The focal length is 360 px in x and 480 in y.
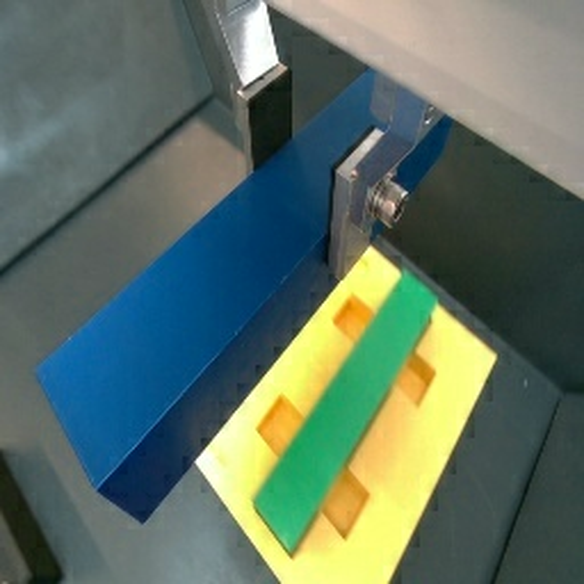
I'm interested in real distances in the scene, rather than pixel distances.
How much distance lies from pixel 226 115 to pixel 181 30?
0.11 meters

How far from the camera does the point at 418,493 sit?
0.27 metres

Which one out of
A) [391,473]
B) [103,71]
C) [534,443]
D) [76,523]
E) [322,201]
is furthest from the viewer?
[103,71]

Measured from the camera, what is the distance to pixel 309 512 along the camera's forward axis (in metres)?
0.24

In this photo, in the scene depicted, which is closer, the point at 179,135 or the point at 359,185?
the point at 359,185

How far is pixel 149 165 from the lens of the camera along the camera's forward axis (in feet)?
1.59

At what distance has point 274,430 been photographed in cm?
31.1

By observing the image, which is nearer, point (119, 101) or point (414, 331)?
point (414, 331)

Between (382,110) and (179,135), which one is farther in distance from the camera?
(179,135)

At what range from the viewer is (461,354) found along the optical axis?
321 mm

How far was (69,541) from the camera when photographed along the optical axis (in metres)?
0.31

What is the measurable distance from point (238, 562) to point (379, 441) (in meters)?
0.14

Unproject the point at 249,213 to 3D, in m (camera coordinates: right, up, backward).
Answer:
(-0.014, 0.024, -0.143)

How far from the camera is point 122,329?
0.395 feet

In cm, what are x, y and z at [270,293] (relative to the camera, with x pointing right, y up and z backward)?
(-0.5, 0.0, -12.7)

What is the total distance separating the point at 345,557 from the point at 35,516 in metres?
0.27

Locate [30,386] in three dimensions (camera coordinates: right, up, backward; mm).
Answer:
(-261, -73, -362)

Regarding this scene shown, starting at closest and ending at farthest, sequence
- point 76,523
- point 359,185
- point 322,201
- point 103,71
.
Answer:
point 359,185 → point 322,201 → point 76,523 → point 103,71

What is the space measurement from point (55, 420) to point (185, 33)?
42.3cm

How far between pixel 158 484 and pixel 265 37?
13.4 centimetres

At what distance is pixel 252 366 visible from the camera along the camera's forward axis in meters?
0.14

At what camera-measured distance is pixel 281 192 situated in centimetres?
14.8

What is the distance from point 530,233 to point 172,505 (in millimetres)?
359
